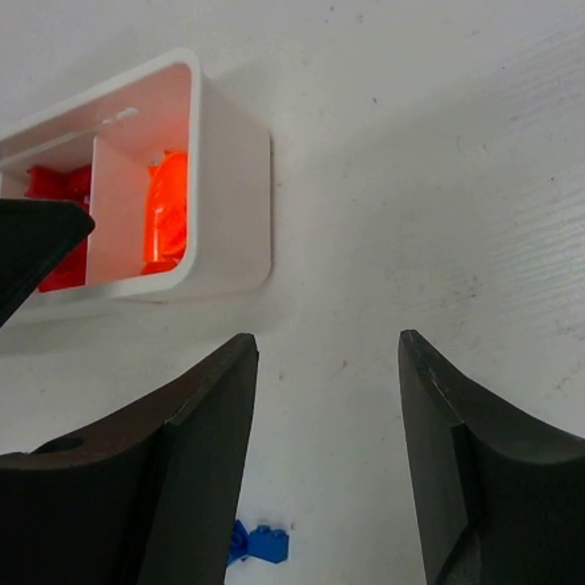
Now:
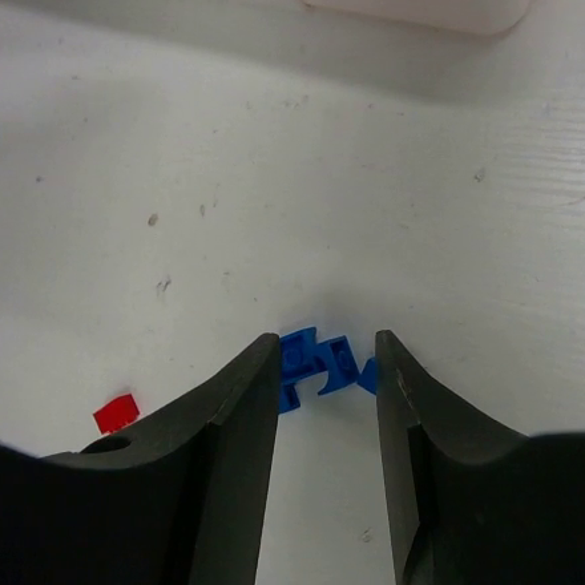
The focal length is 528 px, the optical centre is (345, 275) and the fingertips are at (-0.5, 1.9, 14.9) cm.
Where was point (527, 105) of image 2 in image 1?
[293, 321]
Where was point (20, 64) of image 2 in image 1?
[8, 393]
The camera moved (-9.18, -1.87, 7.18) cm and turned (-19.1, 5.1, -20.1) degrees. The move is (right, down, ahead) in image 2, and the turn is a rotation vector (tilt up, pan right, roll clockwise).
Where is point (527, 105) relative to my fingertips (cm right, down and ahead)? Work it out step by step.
In image 1: (293, 321)
Lens distortion: small
Without the rotation = (293, 321) rotated by (19.1, -5.1, 20.1) degrees = (261, 115)
Disparity in x = 261 - 527 = -266 px
Pixels from centre = 261 - 345 = -84 px
Depth = (focal length * move right - pixels from centre * move ahead) / disparity = (528 * (-9.18) - (-84) * 7.18) / (-266) = (-4847.04 - (-603.12)) / (-266) = -4243.92 / (-266) = 16.0 cm
Right of the camera = (x - centre x) * depth / focal length = (527 - 345) * 16.0 / 528 = 5.5 cm
Down from the camera = (y - centre y) * depth / focal length = (105 - 275) * 16.0 / 528 = -5.2 cm
From the fingertips = (right, down, depth) - fingertips = (5.5, -5.2, 16.0) - (-0.5, 1.9, 14.9) = (6.0, -7.1, 1.1) cm
Would closing now pinch that exact spot? no
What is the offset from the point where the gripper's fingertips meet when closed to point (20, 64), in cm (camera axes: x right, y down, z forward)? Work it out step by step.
In image 1: (8, 393)
Lens distortion: small
Without the rotation = (8, 393) rotated by (19.1, -5.1, 20.1) degrees = (-60, 78)
Disparity in x = -60 - 20 = -80 px
Pixels from centre = -60 - 345 = -405 px
Depth = (focal length * move right - pixels from centre * move ahead) / disparity = (528 * (-9.18) - (-405) * 7.18) / (-80) = (-4847.04 - (-2907.9)) / (-80) = -1939.14 / (-80) = 24.2 cm
Right of the camera ≈ -15.1 cm
Down from the camera ≈ -9.8 cm
From the fingertips = (right, down, depth) - fingertips = (-15.1, -9.8, 24.2) - (-0.5, 1.9, 14.9) = (-14.6, -11.7, 9.3) cm
Would closing now pinch that exact spot? no
